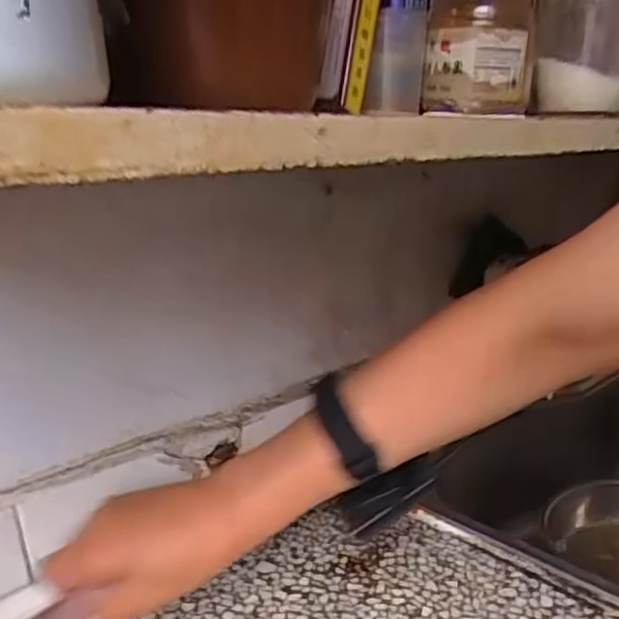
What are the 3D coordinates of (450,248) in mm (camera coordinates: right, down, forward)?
(151, -62, 692)

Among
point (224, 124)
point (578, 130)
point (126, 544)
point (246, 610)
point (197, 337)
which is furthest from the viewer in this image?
point (197, 337)

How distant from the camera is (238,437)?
541mm

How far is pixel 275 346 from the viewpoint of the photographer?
58.2 centimetres

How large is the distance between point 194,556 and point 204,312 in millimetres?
199

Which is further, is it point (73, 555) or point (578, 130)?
point (73, 555)

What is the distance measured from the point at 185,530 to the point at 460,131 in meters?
0.275

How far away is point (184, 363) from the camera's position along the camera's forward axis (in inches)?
20.61

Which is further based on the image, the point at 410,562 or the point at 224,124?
the point at 410,562

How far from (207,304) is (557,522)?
0.518 metres

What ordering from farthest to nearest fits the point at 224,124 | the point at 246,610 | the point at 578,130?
the point at 246,610
the point at 578,130
the point at 224,124

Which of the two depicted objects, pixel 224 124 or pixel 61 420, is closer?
pixel 224 124

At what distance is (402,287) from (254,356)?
0.205 metres

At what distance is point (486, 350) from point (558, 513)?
49.1cm

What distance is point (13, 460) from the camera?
1.447 ft

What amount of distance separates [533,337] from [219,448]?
0.936 ft

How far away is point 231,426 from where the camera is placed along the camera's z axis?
541 millimetres

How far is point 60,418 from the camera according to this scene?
1.501ft

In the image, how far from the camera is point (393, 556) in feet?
1.657

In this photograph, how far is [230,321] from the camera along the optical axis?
1.769 feet

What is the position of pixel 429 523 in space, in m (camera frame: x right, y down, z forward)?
(0.105, 0.189, 0.543)

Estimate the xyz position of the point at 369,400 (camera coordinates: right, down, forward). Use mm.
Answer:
(36, 56, 384)

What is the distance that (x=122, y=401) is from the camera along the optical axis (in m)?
0.487
